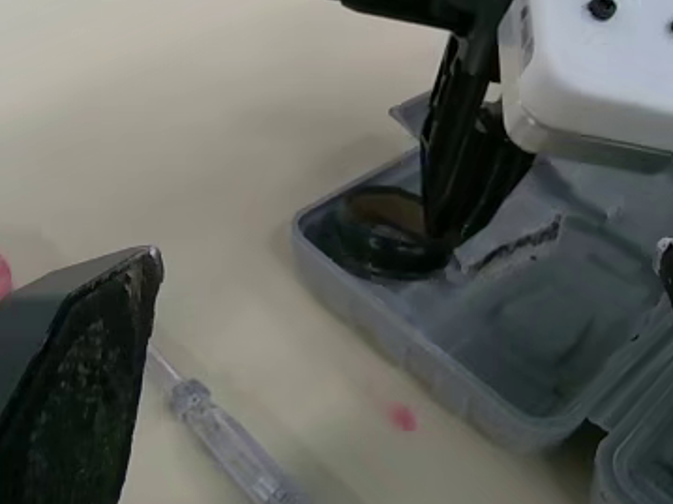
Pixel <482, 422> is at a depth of 22.1 cm.
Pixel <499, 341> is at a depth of 24.0 cm.
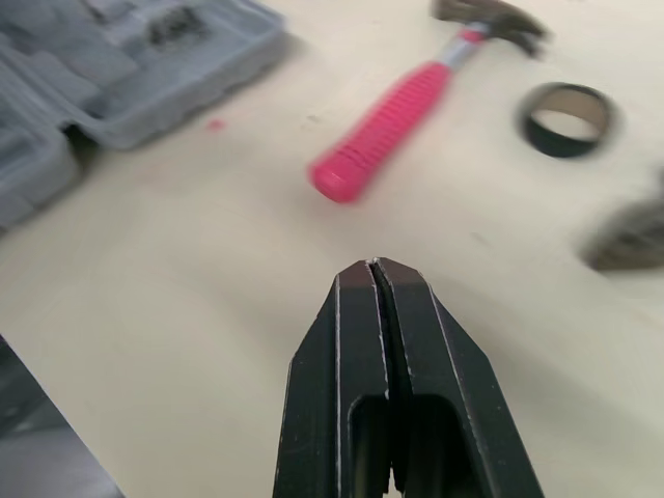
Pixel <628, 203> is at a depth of 16.9 cm.
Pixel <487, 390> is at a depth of 6.0 cm.
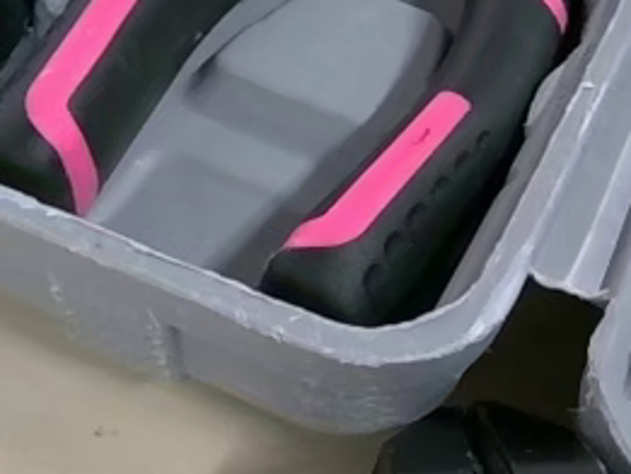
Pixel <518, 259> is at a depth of 8.2 cm.
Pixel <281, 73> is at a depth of 12.3 cm.
